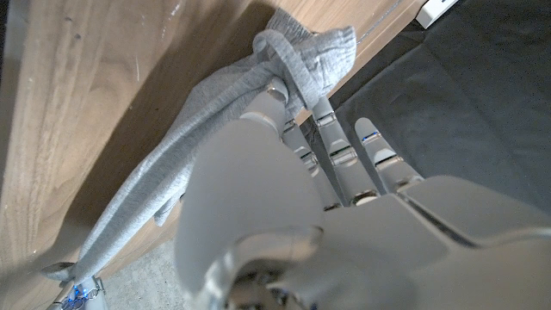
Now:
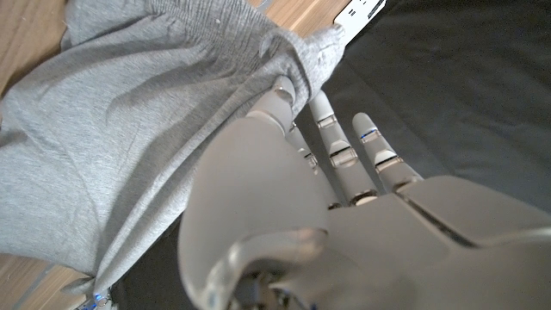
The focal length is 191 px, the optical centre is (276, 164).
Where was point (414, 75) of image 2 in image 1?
[495, 60]
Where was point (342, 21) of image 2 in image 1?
[430, 7]
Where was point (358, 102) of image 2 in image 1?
[432, 85]
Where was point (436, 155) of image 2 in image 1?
[499, 137]
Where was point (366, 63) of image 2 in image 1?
[446, 45]
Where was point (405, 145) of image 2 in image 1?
[469, 128]
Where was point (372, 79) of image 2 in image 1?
[450, 62]
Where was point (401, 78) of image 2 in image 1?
[481, 63]
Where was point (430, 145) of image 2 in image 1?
[495, 128]
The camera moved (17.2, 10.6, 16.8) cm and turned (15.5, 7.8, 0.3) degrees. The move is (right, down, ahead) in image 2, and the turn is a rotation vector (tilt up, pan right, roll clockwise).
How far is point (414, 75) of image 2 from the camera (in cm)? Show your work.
Match in image 1: (495, 60)
Lens distortion: small, but non-square pixels can throw off triangulation
Estimated depth ≈ 49.6 cm
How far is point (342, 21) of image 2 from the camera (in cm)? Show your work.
Match in image 1: (430, 7)
Lens distortion: small, but non-square pixels can throw off triangulation
Estimated depth ≈ 50.4 cm
